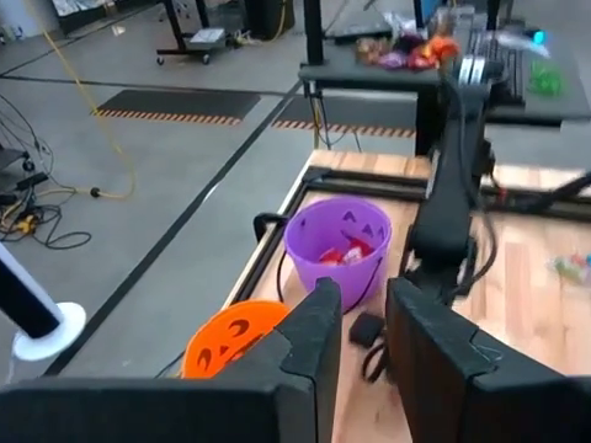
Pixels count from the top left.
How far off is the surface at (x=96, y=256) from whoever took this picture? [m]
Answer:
It's 2.24 m away.
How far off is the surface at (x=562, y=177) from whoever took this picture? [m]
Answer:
It's 0.87 m away.
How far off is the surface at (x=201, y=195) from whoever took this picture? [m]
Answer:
It's 2.53 m away.
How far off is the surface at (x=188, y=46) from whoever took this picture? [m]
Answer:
It's 4.50 m away.
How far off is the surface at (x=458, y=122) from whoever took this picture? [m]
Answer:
It's 0.47 m away.
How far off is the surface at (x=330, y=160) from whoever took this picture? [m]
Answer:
It's 1.05 m away.
